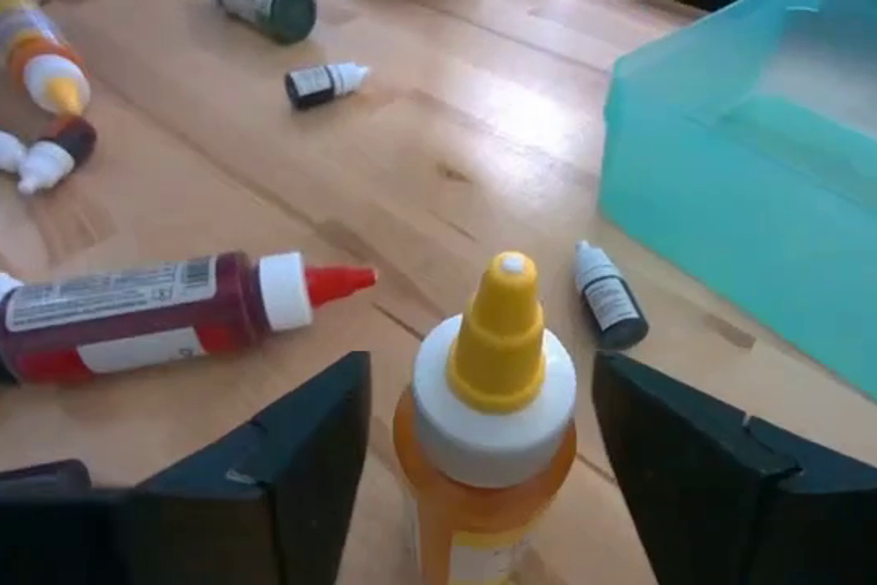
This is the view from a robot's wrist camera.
**Question:** Would you say the orange bottle at (484,431) is less than 14 millimetres from the gripper's fingertips?
**Answer:** No

**Question:** Horizontal alignment with the white cap at (281,268) requires moving which way, left or right?
**Answer:** From what I can see, left.

**Question:** What's the approach-axis offset to the white cap at (281,268) from the fingertips?
**Answer:** Approx. 84 millimetres.

